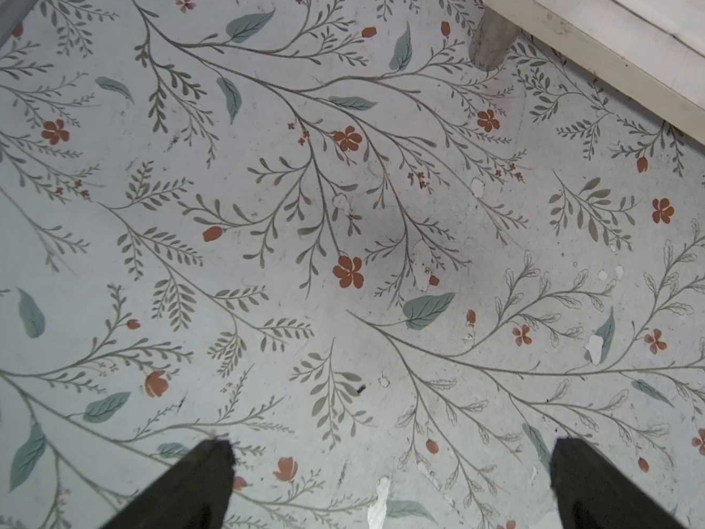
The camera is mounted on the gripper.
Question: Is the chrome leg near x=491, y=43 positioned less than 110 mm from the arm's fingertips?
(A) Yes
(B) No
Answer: (B) No

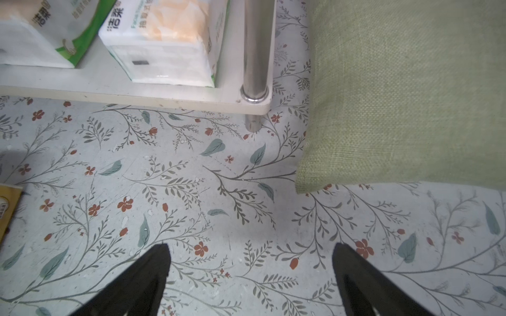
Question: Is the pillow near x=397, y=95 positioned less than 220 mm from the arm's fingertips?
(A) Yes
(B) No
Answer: (A) Yes

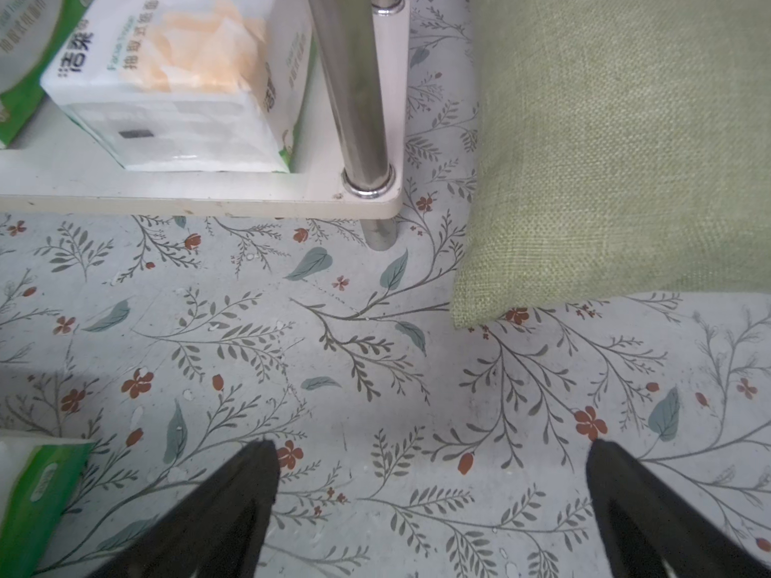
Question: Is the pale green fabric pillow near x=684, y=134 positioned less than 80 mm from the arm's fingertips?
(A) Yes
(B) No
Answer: (B) No

